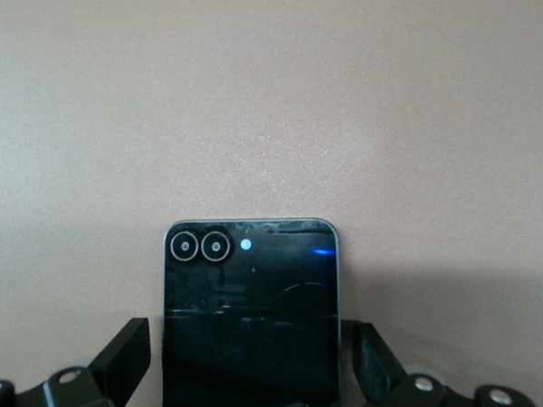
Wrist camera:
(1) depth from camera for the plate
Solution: I'd need a view that shows the plate, and this one doesn't.
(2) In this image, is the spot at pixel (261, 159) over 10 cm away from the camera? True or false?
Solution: True
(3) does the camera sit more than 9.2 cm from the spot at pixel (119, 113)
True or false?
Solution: True
